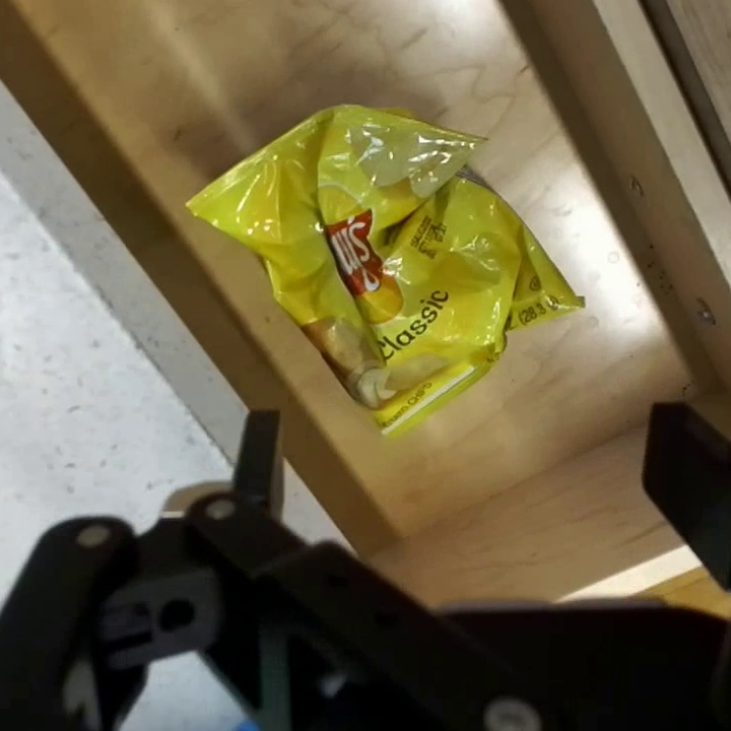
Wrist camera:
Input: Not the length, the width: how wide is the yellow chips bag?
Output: 0.096 m
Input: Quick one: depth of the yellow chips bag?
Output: 0.300 m
